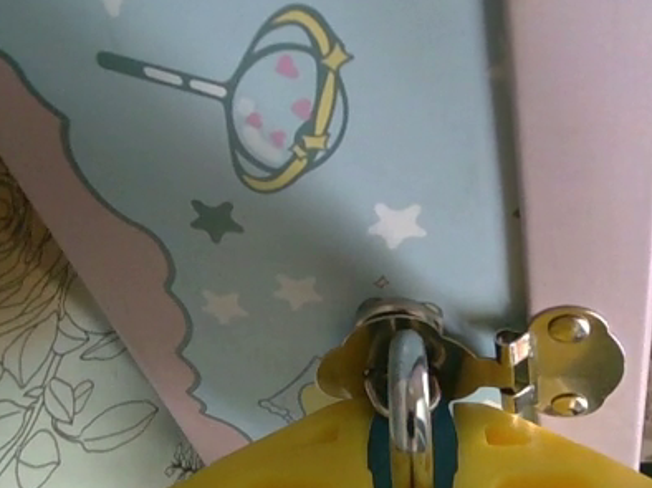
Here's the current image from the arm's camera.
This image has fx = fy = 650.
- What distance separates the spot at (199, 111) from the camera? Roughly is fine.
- 7 centimetres.
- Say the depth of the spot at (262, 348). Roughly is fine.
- 11 centimetres.
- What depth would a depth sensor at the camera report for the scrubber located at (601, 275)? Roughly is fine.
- There isn't a scrubber in this view.
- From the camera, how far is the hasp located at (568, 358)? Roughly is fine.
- 9 centimetres.
